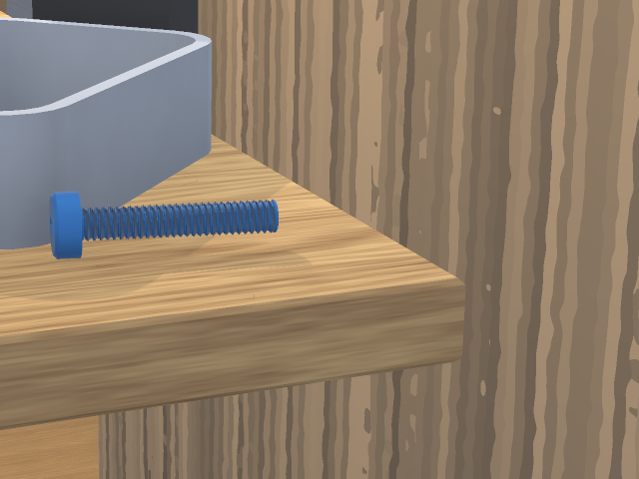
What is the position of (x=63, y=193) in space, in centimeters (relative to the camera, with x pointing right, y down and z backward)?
(-8.6, -1.6, -57.4)

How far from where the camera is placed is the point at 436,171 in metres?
0.953

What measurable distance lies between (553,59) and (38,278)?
35.9cm

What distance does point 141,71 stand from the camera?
2.141ft

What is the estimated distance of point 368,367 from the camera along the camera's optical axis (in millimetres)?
561

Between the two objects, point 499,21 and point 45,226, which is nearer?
point 45,226

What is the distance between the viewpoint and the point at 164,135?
0.677 metres

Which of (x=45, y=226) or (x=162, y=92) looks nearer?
(x=45, y=226)

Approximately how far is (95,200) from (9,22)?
6.66 inches

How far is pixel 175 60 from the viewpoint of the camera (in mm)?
679

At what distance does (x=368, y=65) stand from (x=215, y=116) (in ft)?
0.852

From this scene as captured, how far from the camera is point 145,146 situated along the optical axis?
660mm

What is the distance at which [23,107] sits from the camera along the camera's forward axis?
0.768 metres

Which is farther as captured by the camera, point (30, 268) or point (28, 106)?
point (28, 106)

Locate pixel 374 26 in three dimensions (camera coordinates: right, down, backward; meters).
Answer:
(0.033, -0.126, -1.004)

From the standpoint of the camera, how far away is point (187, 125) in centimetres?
69.9

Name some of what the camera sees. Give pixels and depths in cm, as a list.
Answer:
- bolt (151, 221): 58.1 cm

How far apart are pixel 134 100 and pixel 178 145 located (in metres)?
0.051
